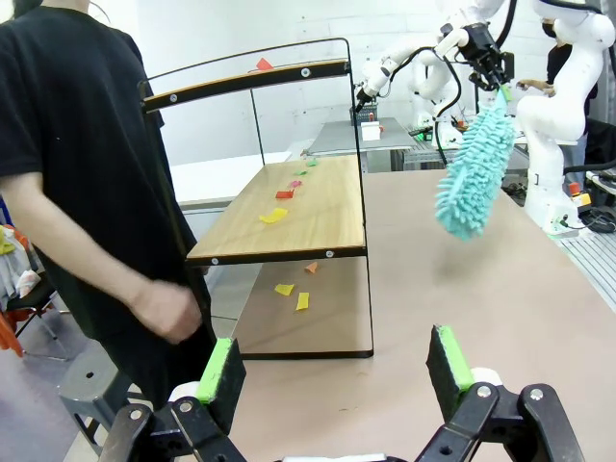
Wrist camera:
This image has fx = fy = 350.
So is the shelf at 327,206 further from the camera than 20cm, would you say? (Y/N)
Y.
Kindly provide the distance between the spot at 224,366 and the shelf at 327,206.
About 35.6cm.
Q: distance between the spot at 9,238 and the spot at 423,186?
About 226.6cm.
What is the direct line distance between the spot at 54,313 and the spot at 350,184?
About 249.2cm.
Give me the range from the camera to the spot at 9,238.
About 157.6cm.
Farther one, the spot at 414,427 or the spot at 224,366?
The spot at 414,427.
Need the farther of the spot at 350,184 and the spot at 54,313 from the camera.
The spot at 54,313.
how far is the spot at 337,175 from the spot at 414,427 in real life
About 40.6cm.
